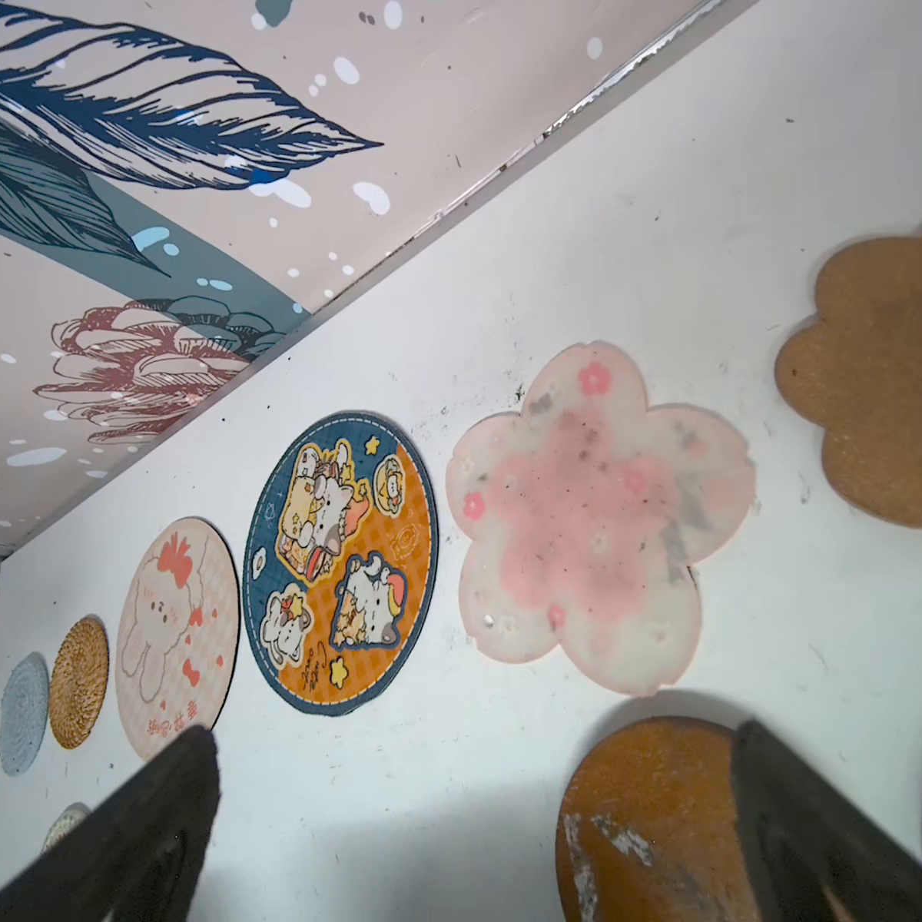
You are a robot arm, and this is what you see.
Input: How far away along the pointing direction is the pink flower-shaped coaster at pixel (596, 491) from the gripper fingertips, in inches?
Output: 6.1
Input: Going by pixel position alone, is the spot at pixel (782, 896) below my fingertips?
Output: yes
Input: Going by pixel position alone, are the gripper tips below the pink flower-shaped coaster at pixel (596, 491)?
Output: yes
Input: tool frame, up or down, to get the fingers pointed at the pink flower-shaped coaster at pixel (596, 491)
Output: down
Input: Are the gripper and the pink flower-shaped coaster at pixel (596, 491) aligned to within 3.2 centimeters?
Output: no
